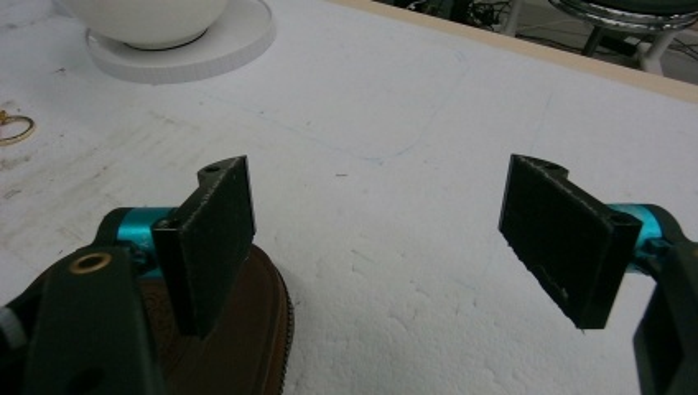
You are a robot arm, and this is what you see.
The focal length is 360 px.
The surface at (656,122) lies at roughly 10.4 inches from the camera.
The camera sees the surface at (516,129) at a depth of 10.1 inches.
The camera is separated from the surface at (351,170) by 9.0 inches.
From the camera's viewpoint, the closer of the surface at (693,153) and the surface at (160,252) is the surface at (160,252).
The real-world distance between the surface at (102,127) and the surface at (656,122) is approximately 15.9 inches.
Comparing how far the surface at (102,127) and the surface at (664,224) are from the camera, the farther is the surface at (102,127).
